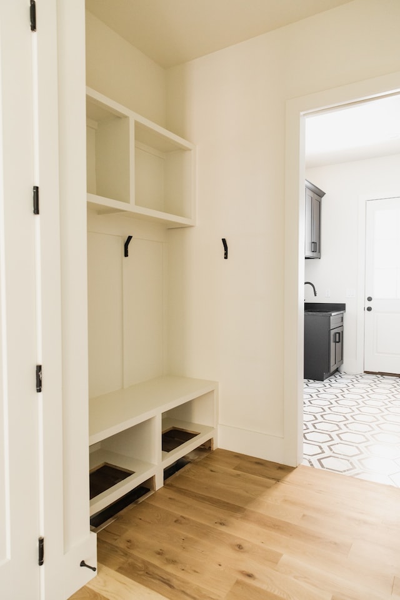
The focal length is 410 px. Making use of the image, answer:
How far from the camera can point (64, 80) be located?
1474 millimetres

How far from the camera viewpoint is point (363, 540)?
5.97ft

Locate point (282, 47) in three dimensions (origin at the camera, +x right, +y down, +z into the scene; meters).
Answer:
(0.52, -1.57, 2.53)

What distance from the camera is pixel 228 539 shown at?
1.82m

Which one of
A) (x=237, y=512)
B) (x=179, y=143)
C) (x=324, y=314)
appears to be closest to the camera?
(x=237, y=512)

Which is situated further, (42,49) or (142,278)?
(142,278)

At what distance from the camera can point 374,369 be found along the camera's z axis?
5301 millimetres

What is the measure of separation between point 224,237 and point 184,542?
1821mm

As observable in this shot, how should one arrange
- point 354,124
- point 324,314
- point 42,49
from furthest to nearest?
point 324,314 → point 354,124 → point 42,49

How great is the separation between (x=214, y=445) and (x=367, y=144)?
3.80 metres

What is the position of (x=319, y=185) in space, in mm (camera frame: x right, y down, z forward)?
(1637, -1568, 5578)

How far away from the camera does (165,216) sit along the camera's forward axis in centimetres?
259

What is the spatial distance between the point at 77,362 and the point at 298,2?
2.29 metres

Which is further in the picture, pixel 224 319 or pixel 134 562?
pixel 224 319

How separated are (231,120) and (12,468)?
2.42 m

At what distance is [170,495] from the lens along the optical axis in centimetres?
221

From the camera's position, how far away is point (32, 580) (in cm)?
138

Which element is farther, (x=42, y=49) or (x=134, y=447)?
(x=134, y=447)

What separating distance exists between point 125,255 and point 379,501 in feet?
6.64

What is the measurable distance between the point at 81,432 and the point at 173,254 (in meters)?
1.71

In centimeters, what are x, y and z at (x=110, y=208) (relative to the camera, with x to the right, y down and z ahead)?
(-50, -51, 226)

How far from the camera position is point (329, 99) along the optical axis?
2.36 m

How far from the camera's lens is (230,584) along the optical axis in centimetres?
154
